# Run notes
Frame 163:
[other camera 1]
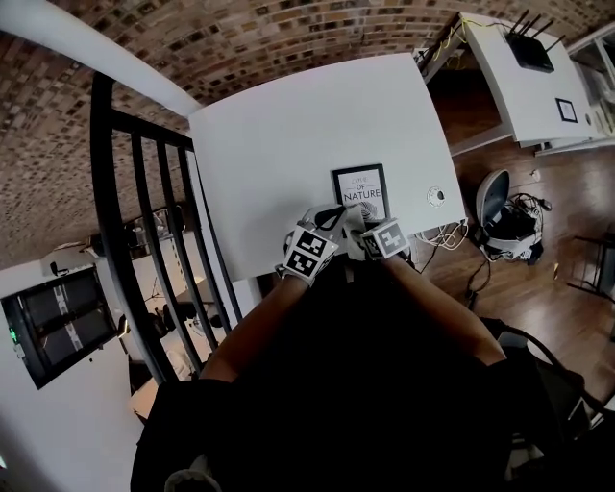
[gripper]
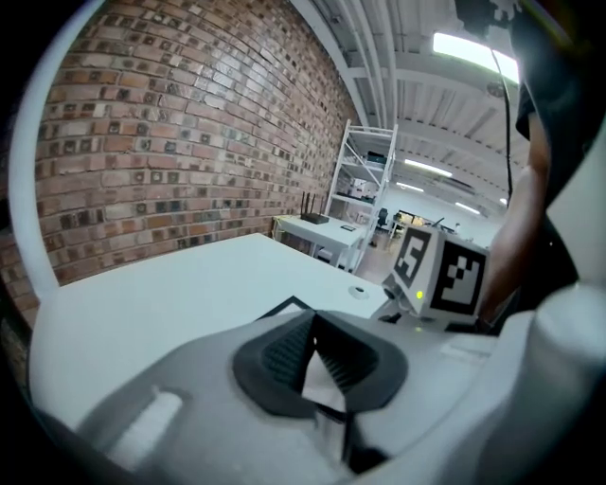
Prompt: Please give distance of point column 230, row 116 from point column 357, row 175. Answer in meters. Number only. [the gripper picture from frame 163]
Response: 2.01

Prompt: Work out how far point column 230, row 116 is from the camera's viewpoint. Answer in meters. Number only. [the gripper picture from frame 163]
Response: 0.52

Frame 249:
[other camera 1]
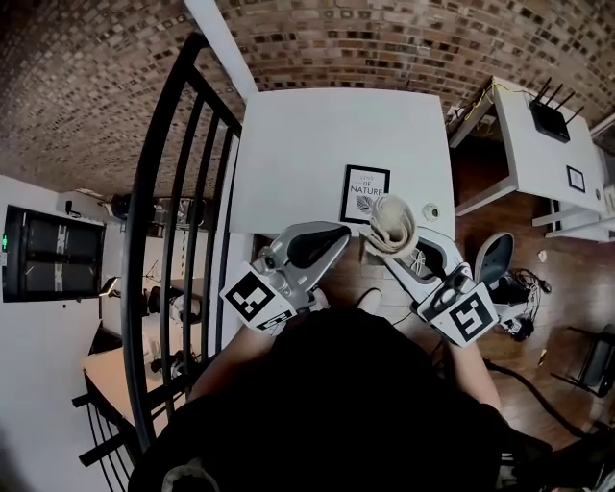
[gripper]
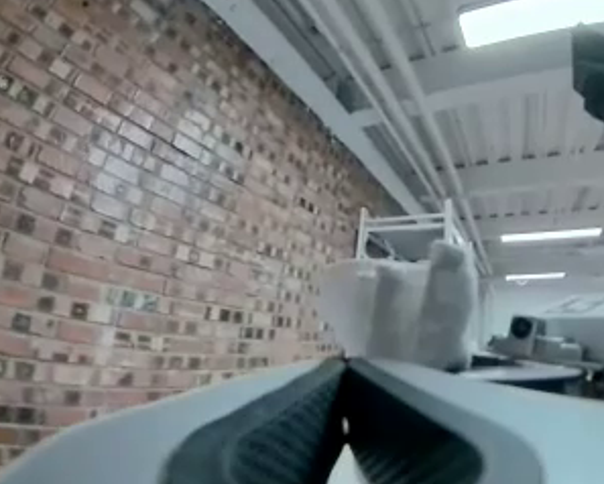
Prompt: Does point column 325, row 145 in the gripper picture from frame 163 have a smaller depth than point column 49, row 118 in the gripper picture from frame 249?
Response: No.

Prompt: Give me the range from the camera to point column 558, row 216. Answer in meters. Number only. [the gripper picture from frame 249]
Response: 3.50

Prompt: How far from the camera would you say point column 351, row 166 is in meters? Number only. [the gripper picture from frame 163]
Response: 1.66

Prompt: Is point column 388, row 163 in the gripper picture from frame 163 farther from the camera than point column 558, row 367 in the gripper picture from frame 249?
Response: Yes.

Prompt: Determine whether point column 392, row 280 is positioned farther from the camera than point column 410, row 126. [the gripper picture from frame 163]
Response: No.

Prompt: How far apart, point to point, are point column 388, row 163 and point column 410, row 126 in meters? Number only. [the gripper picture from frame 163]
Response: 1.95

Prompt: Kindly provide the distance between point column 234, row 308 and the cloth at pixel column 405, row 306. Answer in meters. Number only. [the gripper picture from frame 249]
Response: 1.18

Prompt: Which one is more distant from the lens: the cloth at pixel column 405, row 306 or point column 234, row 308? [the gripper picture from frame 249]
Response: point column 234, row 308

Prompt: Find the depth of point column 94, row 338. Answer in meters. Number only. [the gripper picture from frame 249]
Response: 0.80

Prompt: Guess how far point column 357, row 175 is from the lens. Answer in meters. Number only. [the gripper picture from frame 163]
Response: 2.09

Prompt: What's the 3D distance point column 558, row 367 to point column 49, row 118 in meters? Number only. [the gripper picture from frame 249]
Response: 1.09

